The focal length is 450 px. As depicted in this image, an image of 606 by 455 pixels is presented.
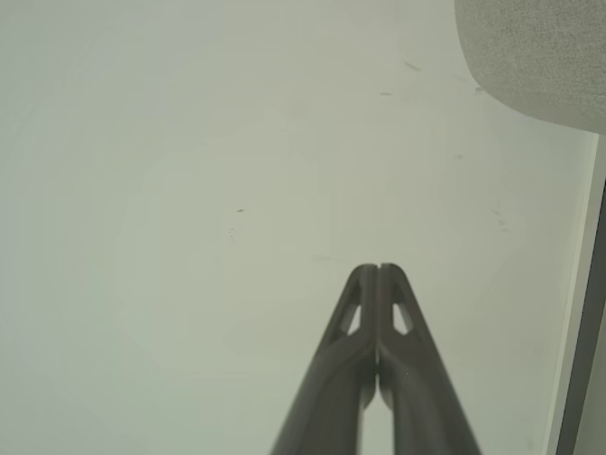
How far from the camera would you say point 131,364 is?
2.374 feet

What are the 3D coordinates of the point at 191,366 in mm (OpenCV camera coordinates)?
(-176, 222, 723)

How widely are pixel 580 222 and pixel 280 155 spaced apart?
464 millimetres

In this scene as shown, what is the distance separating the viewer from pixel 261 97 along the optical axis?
1.931ft

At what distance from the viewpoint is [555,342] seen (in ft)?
2.245

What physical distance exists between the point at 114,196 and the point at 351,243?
32.1 cm

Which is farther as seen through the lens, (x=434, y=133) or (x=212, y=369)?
(x=212, y=369)

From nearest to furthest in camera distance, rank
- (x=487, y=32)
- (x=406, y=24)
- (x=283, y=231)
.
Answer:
1. (x=487, y=32)
2. (x=406, y=24)
3. (x=283, y=231)

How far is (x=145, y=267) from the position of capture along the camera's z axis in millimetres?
672

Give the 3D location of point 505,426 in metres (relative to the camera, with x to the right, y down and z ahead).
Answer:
(0.376, 0.377, 0.744)

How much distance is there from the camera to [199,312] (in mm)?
694

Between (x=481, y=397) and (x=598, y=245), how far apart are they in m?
0.337

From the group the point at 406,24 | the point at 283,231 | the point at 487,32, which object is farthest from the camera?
the point at 283,231

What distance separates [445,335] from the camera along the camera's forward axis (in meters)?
0.686

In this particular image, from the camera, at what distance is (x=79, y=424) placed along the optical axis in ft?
2.498

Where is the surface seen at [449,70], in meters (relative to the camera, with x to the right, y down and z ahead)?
(0.188, -0.205, 0.560)

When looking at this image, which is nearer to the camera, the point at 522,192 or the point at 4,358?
the point at 522,192

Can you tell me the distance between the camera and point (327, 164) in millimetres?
611

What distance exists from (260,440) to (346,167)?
1.637 ft

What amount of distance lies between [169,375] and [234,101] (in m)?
0.434

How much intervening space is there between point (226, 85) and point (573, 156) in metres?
0.487

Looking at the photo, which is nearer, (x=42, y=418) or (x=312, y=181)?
(x=312, y=181)

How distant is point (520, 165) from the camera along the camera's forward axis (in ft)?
1.943
